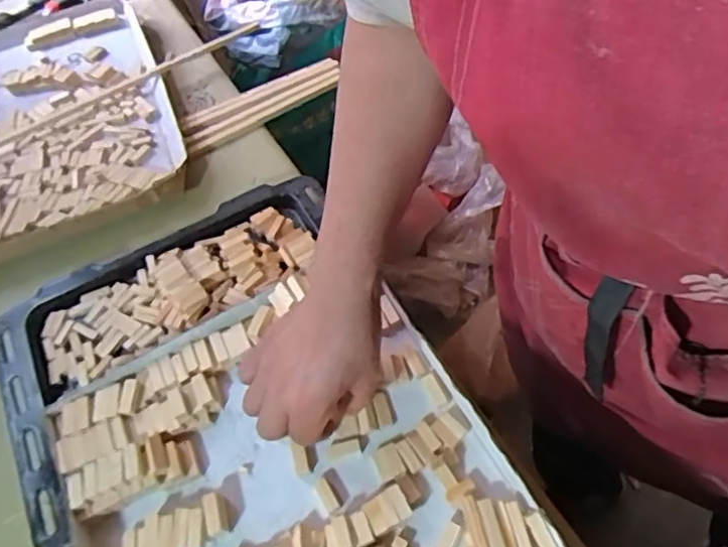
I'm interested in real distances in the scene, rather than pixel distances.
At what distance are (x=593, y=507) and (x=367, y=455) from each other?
0.748 m

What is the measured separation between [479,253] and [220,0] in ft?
2.577

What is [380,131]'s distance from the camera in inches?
15.70

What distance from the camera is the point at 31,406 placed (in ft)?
1.964

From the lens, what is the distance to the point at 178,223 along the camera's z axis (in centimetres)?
74.1

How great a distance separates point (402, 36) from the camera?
378 millimetres

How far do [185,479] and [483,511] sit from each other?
238 mm

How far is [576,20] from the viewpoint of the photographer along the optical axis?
7.74 inches

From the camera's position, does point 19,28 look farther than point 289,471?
Yes

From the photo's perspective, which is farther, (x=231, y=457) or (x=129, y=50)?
(x=129, y=50)

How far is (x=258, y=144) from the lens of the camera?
30.70 inches

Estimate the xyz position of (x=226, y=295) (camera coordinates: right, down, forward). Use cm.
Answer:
(-13.7, 2.1, 62.9)

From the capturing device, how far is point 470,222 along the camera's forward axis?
53.42 inches

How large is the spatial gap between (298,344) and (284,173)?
14.13 inches

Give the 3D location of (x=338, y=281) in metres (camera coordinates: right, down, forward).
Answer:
(-0.016, 0.005, 0.424)

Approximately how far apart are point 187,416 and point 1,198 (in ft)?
1.441

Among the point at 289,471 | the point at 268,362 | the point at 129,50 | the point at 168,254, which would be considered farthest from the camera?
the point at 129,50

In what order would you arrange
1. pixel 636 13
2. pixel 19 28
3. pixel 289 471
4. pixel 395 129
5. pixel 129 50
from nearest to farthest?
pixel 636 13 → pixel 395 129 → pixel 289 471 → pixel 129 50 → pixel 19 28

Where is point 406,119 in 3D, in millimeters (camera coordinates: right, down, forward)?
(30, -105, 398)

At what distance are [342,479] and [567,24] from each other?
393 millimetres

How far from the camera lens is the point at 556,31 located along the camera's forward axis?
0.201 metres

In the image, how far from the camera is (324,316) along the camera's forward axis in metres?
0.429

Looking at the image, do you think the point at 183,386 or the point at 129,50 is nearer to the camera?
the point at 183,386
